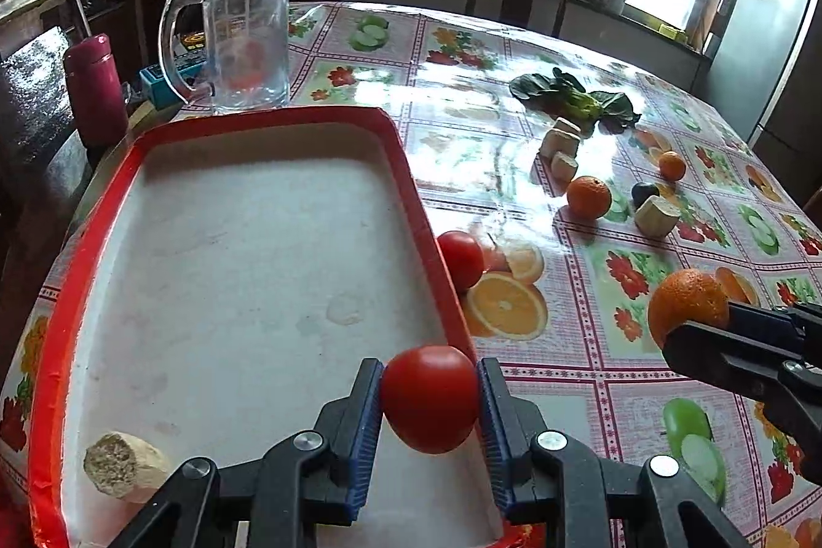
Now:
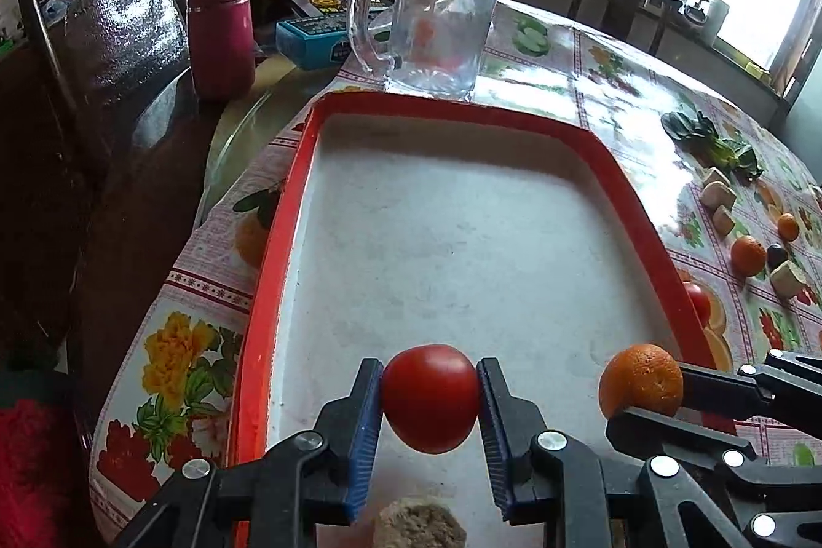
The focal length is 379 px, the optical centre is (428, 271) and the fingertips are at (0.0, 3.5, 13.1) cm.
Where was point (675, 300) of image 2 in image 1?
[428, 254]
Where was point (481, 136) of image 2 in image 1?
[281, 137]
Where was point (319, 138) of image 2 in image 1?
[141, 169]
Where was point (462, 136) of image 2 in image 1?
[265, 140]
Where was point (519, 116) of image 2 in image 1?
[317, 111]
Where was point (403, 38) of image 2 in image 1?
[215, 67]
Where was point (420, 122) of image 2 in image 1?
[226, 137]
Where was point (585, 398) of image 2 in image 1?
[315, 355]
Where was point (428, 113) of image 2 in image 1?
[233, 127]
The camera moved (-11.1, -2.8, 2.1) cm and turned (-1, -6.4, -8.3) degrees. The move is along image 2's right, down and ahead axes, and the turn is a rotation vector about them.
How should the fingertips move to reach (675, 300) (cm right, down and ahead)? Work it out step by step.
Same point in image 1: (428, 254)
Lens distortion: too large to triangulate
Estimated depth ≈ 17.9 cm
Right of the camera ≈ 13.8 cm
Down from the camera ≈ 1.6 cm
Offset = (right, down, depth) − fingertips = (13.8, 1.6, 17.9) − (0.0, 3.5, 13.1) = (13.8, -1.9, 4.8) cm
Would the fingertips close on that exact spot? no
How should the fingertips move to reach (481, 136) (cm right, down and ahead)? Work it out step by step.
Same point in image 1: (281, 137)
Lens distortion: too large to triangulate
Estimated depth ≈ 25.9 cm
Right of the camera ≈ 3.8 cm
Down from the camera ≈ -9.7 cm
Offset = (right, down, depth) − fingertips = (3.8, -9.7, 25.9) − (0.0, 3.5, 13.1) = (3.8, -13.2, 12.8) cm
Would the fingertips close on that exact spot? no
